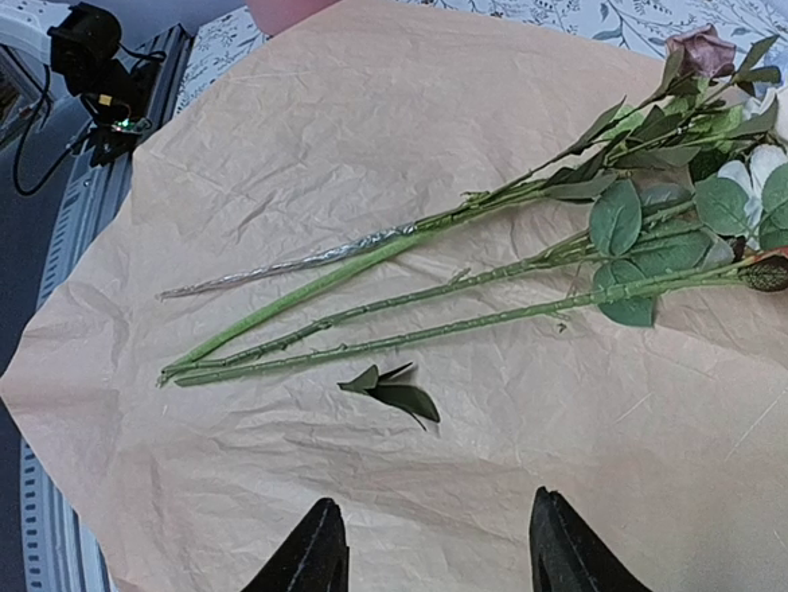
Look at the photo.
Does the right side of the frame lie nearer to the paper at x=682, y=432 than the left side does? yes
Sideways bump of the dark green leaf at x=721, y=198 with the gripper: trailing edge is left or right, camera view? left
